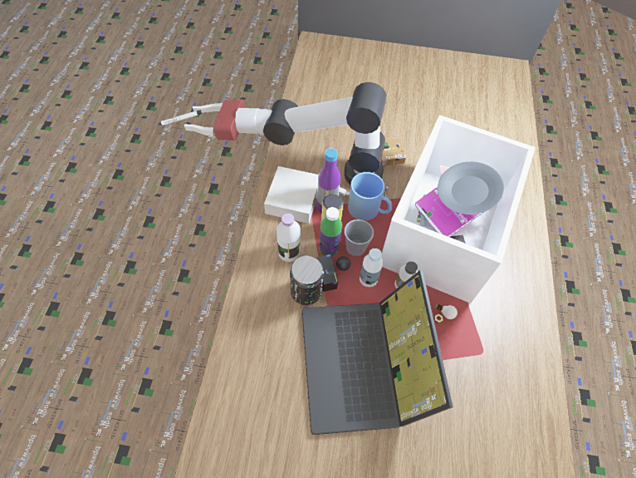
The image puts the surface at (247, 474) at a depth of 1.03 metres.
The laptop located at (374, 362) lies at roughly 1.15 metres from the camera.
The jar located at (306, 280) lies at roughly 1.13 metres from the camera.
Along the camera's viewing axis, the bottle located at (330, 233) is 1.21 metres out.
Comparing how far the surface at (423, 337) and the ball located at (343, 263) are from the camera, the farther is the ball located at (343, 263).
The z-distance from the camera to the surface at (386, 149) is 1.49 metres.
